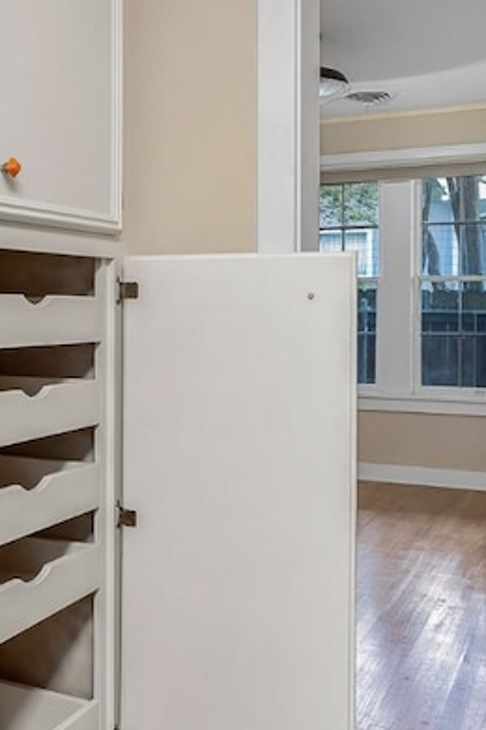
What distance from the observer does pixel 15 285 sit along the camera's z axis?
2029 mm

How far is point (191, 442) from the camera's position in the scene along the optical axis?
1.96m

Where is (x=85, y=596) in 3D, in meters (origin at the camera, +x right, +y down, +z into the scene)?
(-0.34, 0.49, 1.97)

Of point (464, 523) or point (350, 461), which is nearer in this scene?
point (350, 461)

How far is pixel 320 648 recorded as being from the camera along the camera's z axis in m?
1.87

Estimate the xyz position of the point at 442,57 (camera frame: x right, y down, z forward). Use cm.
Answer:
(102, -161, 469)

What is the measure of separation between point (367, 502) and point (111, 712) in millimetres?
3691

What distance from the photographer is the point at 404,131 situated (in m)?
6.09

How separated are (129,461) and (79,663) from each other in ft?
1.51

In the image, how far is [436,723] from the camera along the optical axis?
2.63 metres

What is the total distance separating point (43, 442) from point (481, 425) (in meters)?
4.47

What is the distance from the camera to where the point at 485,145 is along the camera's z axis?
5898 mm

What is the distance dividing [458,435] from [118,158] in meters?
4.59

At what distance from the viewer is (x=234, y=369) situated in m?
1.90

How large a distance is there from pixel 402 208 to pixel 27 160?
489 cm

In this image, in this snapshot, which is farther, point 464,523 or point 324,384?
point 464,523

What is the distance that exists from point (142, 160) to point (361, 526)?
11.0ft

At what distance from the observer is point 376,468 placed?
20.7ft

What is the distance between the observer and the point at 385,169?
6.13 meters

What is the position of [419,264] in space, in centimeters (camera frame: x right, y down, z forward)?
(119, -70, 626)
